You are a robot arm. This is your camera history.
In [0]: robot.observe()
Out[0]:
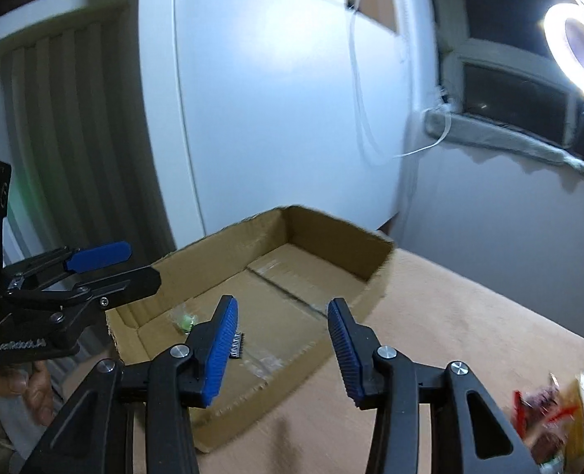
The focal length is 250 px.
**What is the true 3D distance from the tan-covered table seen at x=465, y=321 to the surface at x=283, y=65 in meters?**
0.379

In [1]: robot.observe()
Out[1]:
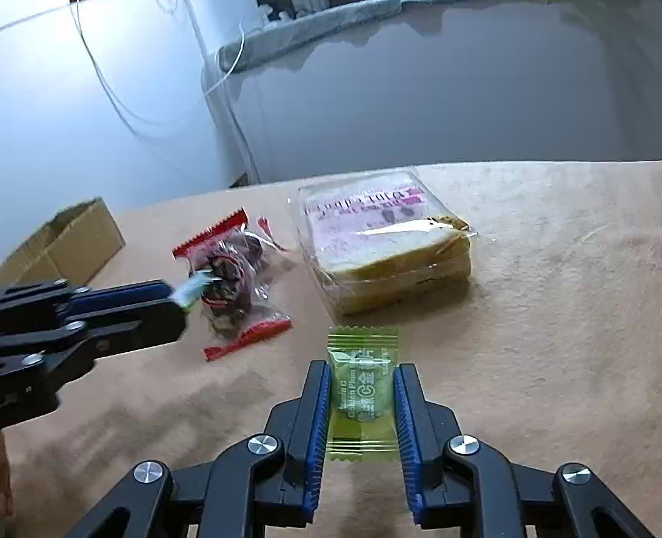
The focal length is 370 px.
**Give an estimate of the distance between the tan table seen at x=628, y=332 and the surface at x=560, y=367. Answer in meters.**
0.044

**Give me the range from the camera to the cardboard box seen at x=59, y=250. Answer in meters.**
0.315

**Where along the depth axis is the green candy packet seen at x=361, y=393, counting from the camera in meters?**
0.116

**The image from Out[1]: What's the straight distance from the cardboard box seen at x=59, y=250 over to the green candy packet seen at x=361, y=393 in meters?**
0.361

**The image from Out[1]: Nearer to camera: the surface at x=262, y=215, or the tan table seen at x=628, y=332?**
tan table seen at x=628, y=332

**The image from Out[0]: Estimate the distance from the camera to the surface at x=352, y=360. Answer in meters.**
0.076

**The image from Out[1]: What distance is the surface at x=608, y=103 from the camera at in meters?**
0.519

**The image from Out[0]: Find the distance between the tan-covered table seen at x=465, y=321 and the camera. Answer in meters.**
0.224

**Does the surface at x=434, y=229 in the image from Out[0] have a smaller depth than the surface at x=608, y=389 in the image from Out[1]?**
No

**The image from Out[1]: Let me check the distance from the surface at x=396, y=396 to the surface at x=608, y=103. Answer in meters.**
0.750

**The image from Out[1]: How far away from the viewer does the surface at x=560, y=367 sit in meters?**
0.136

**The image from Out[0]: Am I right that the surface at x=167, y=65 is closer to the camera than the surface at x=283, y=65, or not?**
Yes

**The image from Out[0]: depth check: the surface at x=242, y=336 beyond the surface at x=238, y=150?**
No

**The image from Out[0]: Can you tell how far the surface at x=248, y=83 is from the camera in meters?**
0.253

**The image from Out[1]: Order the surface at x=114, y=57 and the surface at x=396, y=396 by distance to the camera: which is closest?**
surface at x=396, y=396

